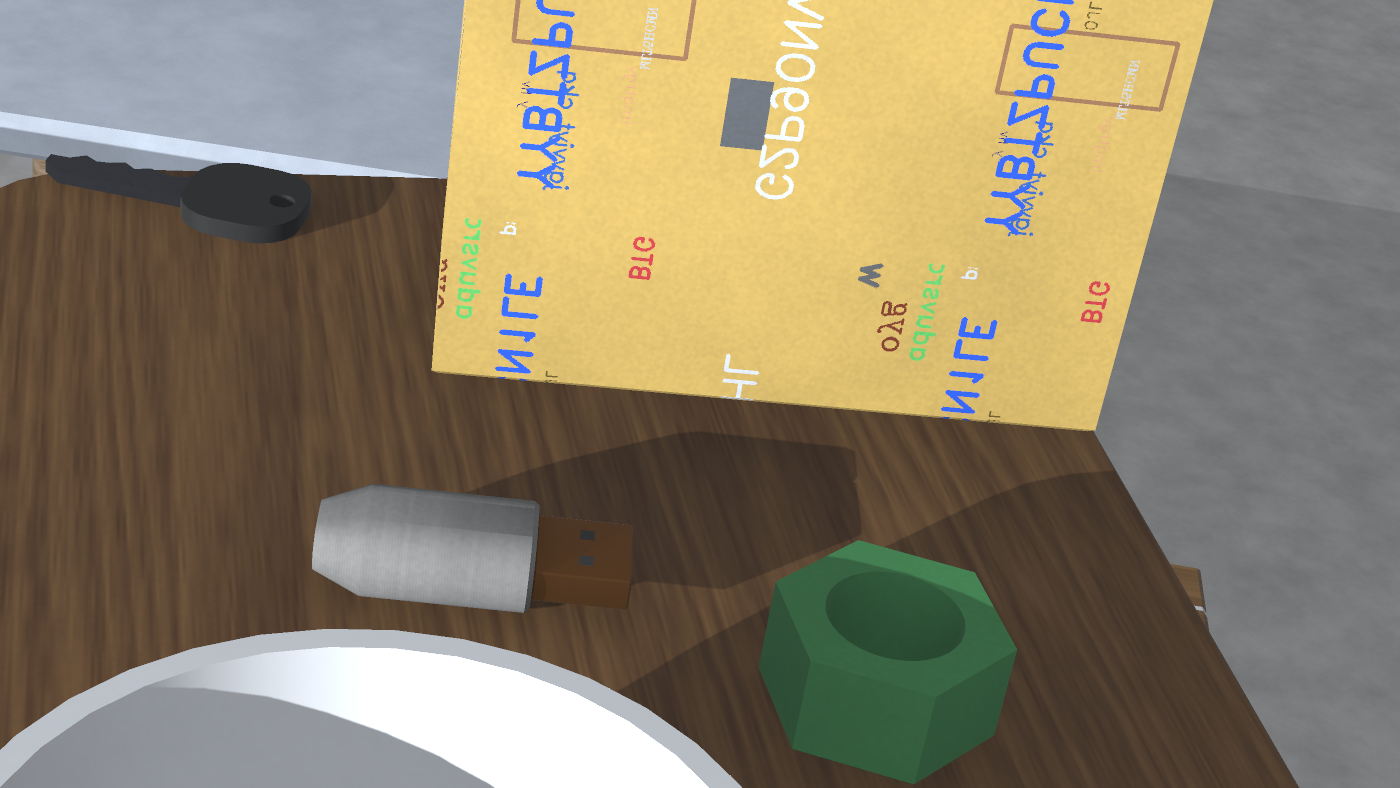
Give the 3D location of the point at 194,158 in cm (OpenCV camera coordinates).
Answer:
(-32.1, -15.0, 153.9)

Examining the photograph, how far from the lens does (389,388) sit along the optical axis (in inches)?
13.26

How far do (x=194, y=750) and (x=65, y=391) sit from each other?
93 mm

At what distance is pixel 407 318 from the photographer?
1.157ft

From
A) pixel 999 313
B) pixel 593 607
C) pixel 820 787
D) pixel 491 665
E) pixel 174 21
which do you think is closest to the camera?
pixel 491 665

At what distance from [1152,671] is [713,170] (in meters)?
0.088

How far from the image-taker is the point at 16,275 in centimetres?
34.8

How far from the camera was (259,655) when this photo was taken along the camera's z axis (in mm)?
249

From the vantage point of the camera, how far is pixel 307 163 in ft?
5.053

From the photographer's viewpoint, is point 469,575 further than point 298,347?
No

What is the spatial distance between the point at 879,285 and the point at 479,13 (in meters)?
0.068

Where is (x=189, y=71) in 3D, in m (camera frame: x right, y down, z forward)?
(-0.341, -0.216, 1.619)

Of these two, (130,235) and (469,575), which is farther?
(130,235)

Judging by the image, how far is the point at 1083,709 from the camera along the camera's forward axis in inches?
11.75

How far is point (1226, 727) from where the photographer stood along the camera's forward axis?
30.0cm

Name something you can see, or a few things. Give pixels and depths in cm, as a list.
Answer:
- plug (468,550): 29.2 cm
- nut (875,692): 27.7 cm

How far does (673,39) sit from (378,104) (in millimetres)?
1328

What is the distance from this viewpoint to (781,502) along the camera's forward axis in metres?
0.327
